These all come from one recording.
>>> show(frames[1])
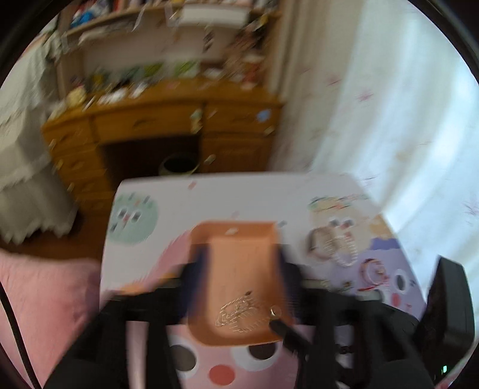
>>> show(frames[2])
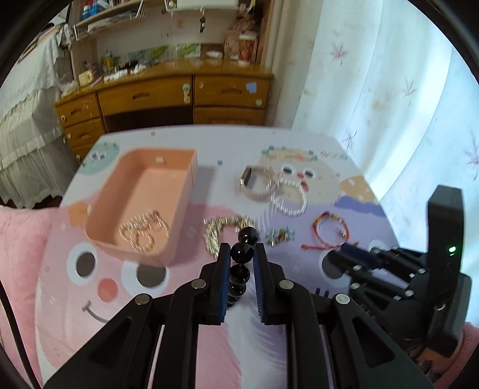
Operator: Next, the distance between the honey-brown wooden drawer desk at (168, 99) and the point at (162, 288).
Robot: 78.1 cm.
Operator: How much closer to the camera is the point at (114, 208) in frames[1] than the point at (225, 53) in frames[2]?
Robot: 53.5 cm.
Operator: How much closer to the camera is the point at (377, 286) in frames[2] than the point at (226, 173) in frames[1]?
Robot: 81.0 cm.
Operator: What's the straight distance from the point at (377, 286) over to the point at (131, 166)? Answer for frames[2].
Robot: 37.1 cm.
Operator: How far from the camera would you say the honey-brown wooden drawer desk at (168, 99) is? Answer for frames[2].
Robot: 68.3 cm.
